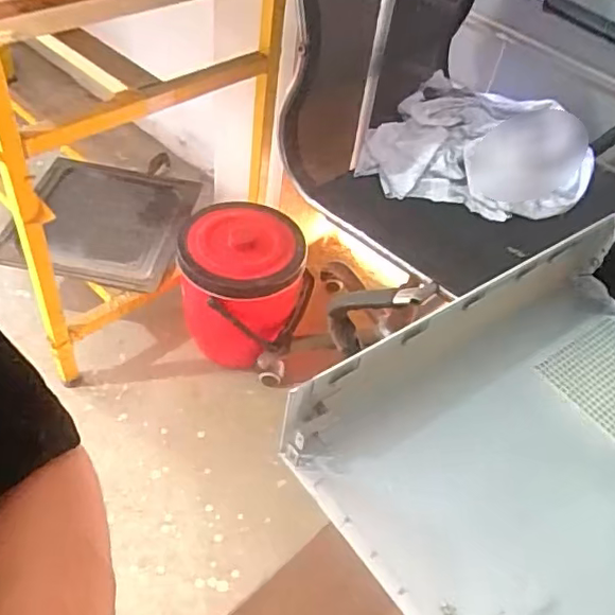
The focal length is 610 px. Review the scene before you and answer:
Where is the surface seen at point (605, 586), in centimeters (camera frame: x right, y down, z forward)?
(17.2, 16.1, 34.6)

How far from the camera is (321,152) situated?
1.226 metres

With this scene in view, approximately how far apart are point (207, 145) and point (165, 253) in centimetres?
47.1

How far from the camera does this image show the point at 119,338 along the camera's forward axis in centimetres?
127.9

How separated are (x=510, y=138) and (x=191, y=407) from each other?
2.511 ft

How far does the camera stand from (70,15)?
2.559 feet

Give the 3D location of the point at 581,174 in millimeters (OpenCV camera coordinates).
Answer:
(460, -223, 1040)

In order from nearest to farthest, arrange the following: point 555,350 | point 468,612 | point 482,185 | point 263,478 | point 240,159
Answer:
point 468,612
point 555,350
point 482,185
point 263,478
point 240,159

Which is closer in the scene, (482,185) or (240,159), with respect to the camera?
(482,185)

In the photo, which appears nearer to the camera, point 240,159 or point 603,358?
point 603,358

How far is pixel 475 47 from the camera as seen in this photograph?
1.198 m

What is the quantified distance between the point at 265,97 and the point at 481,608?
1054 mm

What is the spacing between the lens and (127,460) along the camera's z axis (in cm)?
111.7

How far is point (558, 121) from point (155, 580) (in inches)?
40.46

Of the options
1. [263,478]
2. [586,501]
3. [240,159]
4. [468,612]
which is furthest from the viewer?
[240,159]

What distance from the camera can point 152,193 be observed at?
1403 mm

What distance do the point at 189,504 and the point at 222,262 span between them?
0.434 metres

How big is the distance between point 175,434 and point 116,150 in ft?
2.879

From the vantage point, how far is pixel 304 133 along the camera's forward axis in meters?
1.218

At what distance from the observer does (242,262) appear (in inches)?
43.98

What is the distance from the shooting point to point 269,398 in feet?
4.043

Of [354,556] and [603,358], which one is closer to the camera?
[354,556]

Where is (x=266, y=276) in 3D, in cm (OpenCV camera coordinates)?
(-7.4, -5.5, 111.0)
